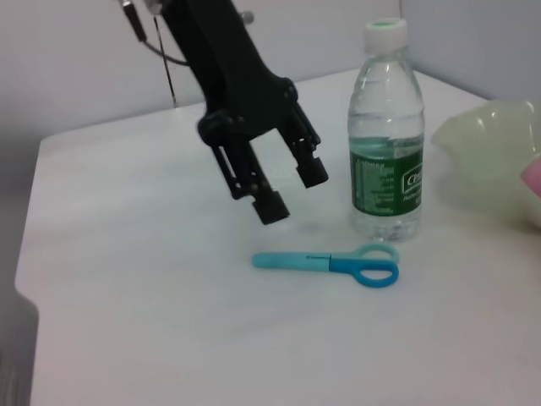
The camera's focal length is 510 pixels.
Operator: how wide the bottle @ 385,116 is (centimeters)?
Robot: About 5.8 centimeters across.
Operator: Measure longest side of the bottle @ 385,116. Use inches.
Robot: 7.1 inches, roughly.
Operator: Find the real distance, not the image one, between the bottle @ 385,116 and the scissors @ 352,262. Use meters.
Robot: Just about 0.120 meters.
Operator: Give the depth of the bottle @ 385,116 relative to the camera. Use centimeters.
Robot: About 39.2 centimeters from the camera.
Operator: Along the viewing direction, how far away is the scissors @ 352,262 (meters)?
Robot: The camera is 0.417 meters from the scissors @ 352,262.
